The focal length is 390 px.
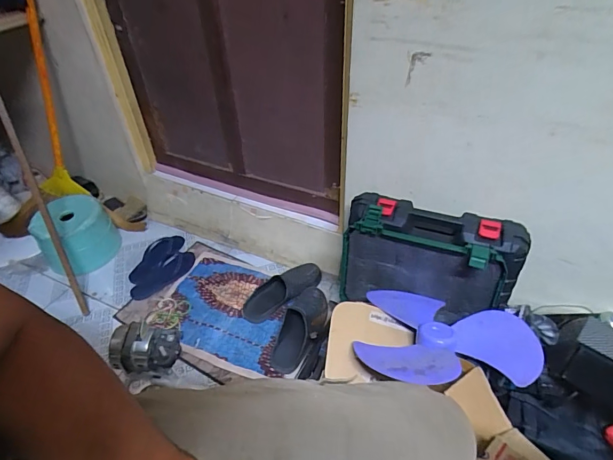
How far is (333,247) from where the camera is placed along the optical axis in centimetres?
127.1

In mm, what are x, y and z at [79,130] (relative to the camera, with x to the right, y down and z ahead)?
(-830, -363, 1428)

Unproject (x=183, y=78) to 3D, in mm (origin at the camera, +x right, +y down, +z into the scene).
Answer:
(-379, -465, 1202)

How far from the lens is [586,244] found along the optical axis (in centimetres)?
87.8

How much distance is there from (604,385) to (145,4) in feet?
4.470

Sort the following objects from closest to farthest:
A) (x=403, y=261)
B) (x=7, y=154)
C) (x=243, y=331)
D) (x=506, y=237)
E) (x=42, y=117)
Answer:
(x=506, y=237) → (x=403, y=261) → (x=243, y=331) → (x=42, y=117) → (x=7, y=154)

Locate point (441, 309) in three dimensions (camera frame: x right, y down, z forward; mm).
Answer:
(328, 194, 951)

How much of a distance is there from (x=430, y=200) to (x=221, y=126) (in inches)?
27.80

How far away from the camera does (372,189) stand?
107.1cm

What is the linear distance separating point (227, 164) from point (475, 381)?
0.980 meters

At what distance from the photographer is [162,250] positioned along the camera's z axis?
1.371m

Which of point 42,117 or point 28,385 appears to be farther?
point 42,117

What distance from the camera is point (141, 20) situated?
110.6cm

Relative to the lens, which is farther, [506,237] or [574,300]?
[574,300]

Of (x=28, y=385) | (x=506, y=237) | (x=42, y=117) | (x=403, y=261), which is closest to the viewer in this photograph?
(x=28, y=385)

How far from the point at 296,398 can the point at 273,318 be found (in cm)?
76.8

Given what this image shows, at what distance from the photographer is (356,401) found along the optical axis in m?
0.414

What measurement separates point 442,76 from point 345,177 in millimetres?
410

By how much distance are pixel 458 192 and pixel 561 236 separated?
24.5 centimetres

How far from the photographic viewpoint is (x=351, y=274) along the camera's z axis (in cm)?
102.7

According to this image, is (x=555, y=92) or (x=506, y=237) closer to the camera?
(x=555, y=92)

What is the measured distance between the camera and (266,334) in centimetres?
114.2

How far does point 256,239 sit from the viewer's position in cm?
137.8
